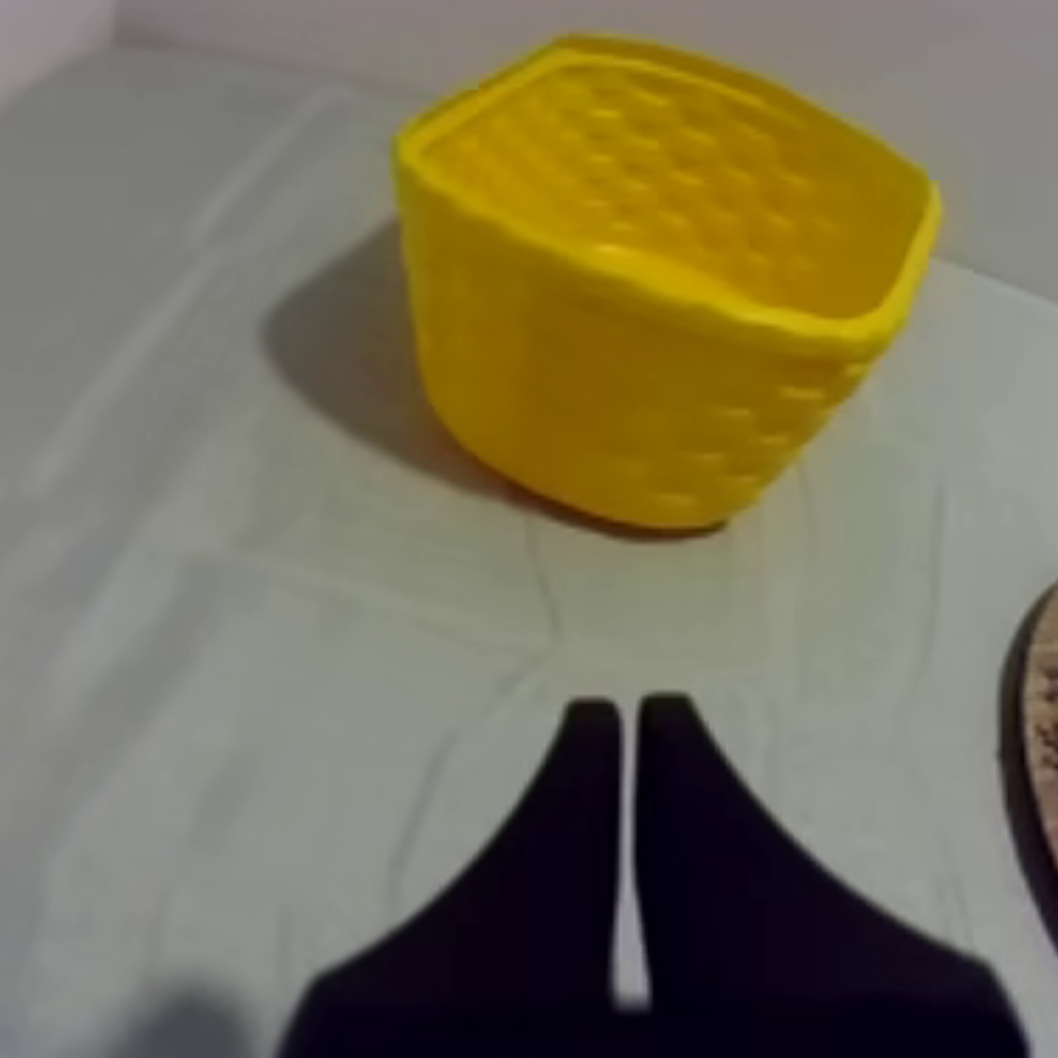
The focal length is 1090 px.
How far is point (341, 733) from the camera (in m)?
0.316
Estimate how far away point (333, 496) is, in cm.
39.1
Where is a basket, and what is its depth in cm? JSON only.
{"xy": [668, 232], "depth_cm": 54.5}
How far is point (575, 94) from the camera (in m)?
0.481
